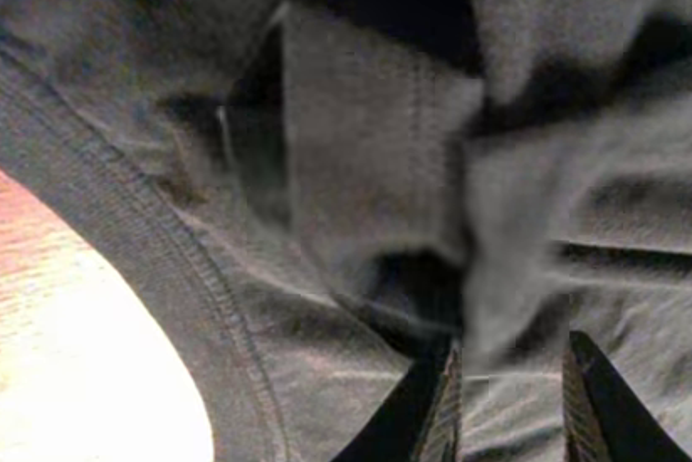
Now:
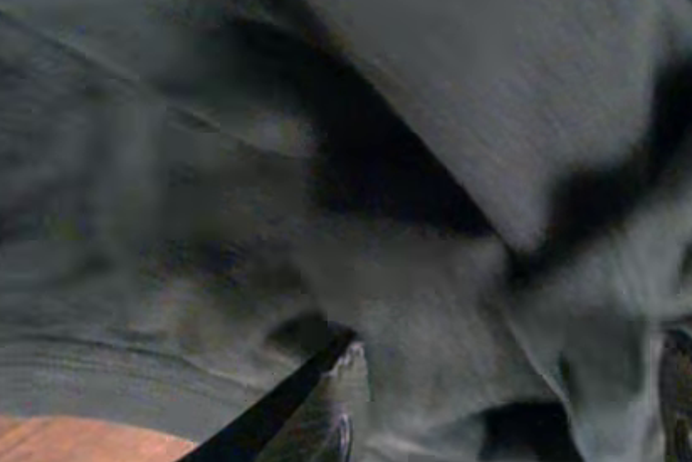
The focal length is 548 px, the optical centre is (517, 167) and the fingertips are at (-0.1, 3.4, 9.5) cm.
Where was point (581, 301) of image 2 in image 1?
[535, 169]
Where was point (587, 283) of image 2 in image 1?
[545, 154]
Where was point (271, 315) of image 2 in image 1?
[180, 78]
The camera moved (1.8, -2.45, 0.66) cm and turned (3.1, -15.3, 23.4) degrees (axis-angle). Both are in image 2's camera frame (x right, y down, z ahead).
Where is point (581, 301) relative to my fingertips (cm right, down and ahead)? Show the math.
Same point in image 1: (535, 169)
Lens distortion: small
Corrected for the turn = (535, 169) rotated by (-3.1, 15.3, -23.4) degrees = (688, 161)
Parallax in y = 161 − 301 = -140 px
Pixels from centre = 161 − 167 = -6 px
Depth = (focal length × move down − pixels from centre × move ahead) ÷ parallax = (548 × (-2.45) − (-6) × 0.66) ÷ (-140) = (-1342.6 − (-3.96)) ÷ (-140) = -1338.64 ÷ (-140) = 9.6 cm
Right of the camera = (x − centre x) × depth ÷ focal length = (581 − 517) × 9.6 ÷ 548 = 1.1 cm
Down from the camera = (y − centre y) × depth ÷ focal length = (301 − 167) × 9.6 ÷ 548 = 2.3 cm
From the fingertips = (right, down, depth) − fingertips = (1.1, 2.3, 9.6) − (-0.1, 3.4, 9.5) = (1.2, -1.1, 0.1) cm
Is that point where the fingertips would close? maybe
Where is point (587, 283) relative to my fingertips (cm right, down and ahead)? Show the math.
Same point in image 1: (545, 154)
Lens distortion: small
Corrected for the turn = (545, 154) rotated by (-3.1, 15.3, -23.4) degrees = (691, 142)
Parallax in y = 142 − 283 = -141 px
Pixels from centre = 142 − 167 = -25 px
Depth = (focal length × move down − pixels from centre × move ahead) ÷ parallax = (548 × (-2.45) − (-25) × 0.66) ÷ (-141) = (-1342.6 − (-16.5)) ÷ (-141) = -1326.1 ÷ (-141) = 9.4 cm
Right of the camera = (x − centre x) × depth ÷ focal length = (587 − 517) × 9.4 ÷ 548 = 1.2 cm
Down from the camera = (y − centre y) × depth ÷ focal length = (283 − 167) × 9.4 ÷ 548 = 2.0 cm
From the fingertips = (right, down, depth) − fingertips = (1.2, 2.0, 9.4) − (-0.1, 3.4, 9.5) = (1.3, -1.4, -0.1) cm
Is that point where the fingertips would close? maybe
